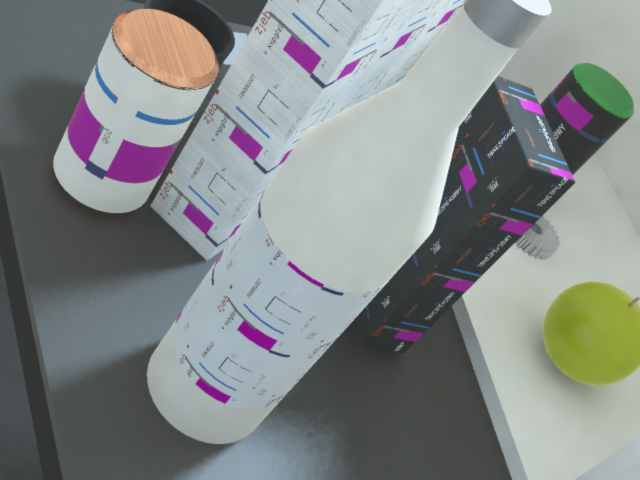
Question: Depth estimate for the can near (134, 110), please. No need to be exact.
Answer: roughly 52 cm

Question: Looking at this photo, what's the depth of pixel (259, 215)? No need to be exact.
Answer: roughly 43 cm

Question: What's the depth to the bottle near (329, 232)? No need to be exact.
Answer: roughly 40 cm

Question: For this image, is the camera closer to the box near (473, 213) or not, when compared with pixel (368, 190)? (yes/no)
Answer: no

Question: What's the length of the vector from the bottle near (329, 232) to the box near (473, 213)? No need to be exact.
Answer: roughly 17 cm

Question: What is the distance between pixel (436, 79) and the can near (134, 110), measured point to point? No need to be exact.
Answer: roughly 22 cm

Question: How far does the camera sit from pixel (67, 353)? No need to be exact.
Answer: roughly 51 cm

